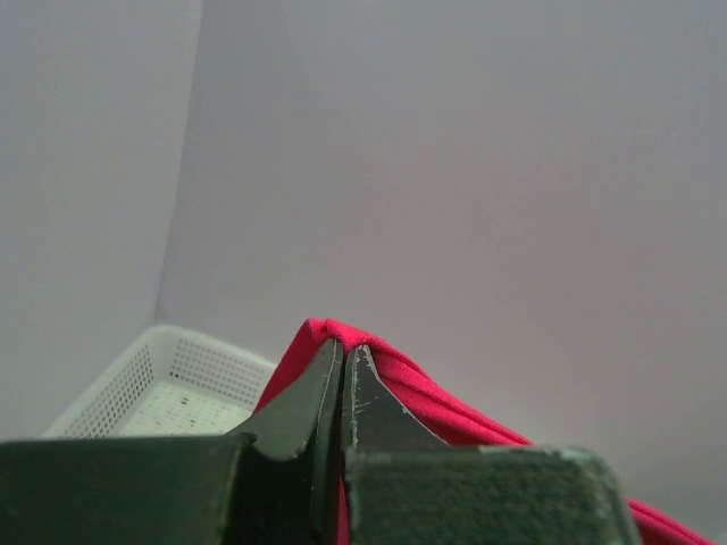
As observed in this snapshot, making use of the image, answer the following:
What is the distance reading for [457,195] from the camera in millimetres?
618

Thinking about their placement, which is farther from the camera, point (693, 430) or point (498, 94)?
point (693, 430)

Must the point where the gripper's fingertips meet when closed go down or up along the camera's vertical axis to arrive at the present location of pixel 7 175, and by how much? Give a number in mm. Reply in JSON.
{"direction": "up", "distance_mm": 105}

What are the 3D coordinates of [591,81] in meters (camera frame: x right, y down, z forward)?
(0.265, -0.235, 0.528)

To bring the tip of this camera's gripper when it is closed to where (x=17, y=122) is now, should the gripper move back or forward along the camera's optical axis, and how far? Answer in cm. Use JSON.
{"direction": "forward", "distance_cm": 19.6}

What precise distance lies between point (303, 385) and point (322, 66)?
21.35 inches

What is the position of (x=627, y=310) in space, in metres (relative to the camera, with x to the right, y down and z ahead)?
(0.395, 0.053, 0.676)

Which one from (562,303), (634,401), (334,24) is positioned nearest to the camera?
(334,24)

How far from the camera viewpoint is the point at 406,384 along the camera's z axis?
14.6 cm

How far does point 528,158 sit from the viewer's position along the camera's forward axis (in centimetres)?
58.3

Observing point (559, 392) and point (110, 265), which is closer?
point (110, 265)

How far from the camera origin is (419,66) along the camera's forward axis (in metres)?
0.544

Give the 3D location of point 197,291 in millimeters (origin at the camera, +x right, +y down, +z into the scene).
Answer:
(-292, 25, 742)

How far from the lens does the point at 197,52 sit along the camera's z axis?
566 mm

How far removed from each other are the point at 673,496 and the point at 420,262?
0.715m

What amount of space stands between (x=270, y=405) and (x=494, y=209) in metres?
0.579

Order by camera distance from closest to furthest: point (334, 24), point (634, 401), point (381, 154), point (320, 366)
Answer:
1. point (320, 366)
2. point (334, 24)
3. point (381, 154)
4. point (634, 401)

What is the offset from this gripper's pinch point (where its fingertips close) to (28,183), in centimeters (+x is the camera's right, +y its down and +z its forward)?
(-28.6, -10.4, 22.8)

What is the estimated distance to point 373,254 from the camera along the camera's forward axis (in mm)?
676

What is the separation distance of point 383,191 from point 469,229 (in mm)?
137

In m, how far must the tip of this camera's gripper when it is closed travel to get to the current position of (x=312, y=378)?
0.042

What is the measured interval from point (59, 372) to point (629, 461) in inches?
37.32

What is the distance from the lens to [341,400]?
96 mm

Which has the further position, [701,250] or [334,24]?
[701,250]

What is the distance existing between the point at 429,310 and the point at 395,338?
8.0 centimetres

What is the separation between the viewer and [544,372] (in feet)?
2.454

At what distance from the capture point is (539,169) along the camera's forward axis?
1.933 ft
